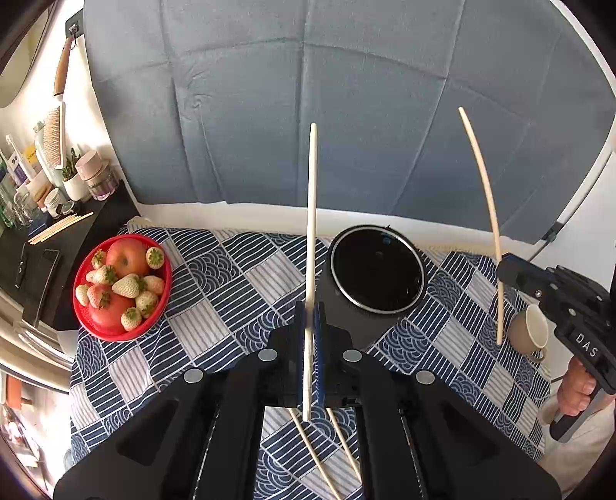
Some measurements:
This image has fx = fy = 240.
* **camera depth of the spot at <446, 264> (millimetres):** 430
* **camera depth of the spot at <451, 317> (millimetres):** 362
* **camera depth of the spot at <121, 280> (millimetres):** 243
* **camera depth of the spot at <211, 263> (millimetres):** 384
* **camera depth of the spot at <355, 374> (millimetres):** 72
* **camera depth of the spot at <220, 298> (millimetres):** 350
